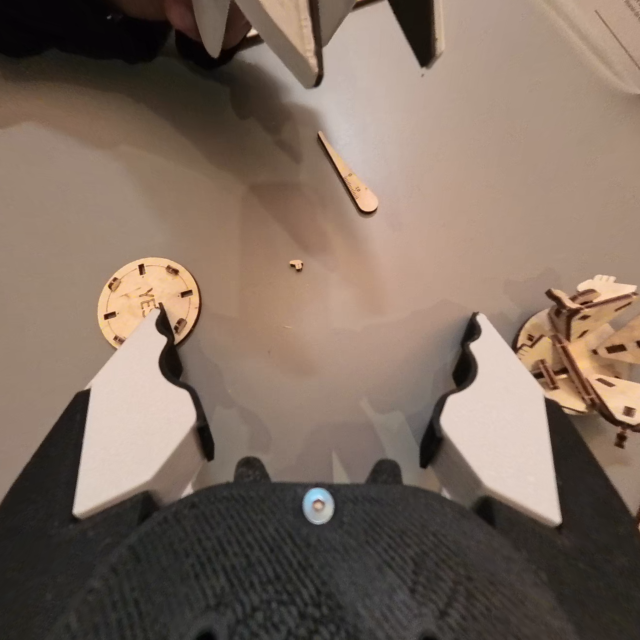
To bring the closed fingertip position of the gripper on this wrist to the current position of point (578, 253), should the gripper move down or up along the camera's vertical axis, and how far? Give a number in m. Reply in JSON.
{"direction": "up", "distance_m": 0.022}

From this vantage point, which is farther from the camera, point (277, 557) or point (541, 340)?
point (541, 340)

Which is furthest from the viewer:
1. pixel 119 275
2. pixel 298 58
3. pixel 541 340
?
pixel 119 275

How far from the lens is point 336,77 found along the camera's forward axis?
171mm

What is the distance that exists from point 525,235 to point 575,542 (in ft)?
0.494

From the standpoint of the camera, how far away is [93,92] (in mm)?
170

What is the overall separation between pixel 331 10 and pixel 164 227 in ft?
0.411

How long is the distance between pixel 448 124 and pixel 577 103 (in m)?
0.082

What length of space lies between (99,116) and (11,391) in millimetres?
167

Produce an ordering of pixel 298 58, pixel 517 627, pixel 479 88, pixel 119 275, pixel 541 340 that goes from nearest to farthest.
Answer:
1. pixel 517 627
2. pixel 298 58
3. pixel 541 340
4. pixel 119 275
5. pixel 479 88

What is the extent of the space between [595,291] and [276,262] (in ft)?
0.483

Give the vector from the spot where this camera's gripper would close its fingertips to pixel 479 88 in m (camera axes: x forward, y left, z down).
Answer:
(0.016, -0.100, -0.131)

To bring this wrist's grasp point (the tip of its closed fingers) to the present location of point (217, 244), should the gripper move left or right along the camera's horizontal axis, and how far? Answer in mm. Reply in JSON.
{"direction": "left", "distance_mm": 58}

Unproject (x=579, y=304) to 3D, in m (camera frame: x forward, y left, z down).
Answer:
(0.116, -0.112, -0.007)

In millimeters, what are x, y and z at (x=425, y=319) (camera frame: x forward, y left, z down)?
(142, -56, 0)

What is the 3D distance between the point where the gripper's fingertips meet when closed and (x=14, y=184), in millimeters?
192

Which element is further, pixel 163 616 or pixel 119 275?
pixel 119 275

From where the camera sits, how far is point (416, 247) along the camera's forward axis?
0.150 m

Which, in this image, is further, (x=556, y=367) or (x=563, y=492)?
(x=556, y=367)

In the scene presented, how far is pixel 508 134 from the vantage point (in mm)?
163

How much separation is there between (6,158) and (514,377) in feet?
0.935

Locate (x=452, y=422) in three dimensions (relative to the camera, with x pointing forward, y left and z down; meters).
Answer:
(0.070, -0.034, 0.027)

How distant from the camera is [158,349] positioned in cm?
9.2

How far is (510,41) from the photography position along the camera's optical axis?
17.5 centimetres

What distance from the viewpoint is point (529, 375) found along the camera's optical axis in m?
0.084

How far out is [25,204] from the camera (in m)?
0.156

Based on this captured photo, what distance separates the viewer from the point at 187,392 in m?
0.077
